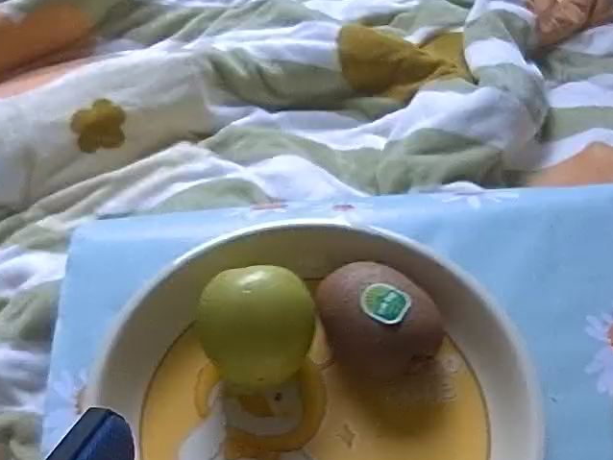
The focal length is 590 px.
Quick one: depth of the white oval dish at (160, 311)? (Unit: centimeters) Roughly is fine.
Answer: Estimated at 27 centimeters.
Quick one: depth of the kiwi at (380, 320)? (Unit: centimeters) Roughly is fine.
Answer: Estimated at 26 centimeters.
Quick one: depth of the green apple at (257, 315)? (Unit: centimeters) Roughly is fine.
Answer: Estimated at 25 centimeters.
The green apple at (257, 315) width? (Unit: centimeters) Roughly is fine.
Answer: Best guess: 5 centimeters.
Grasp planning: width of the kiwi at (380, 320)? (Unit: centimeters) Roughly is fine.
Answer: Around 5 centimeters, I'd say.
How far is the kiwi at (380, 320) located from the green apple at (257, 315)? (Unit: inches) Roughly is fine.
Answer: 2 inches or so.
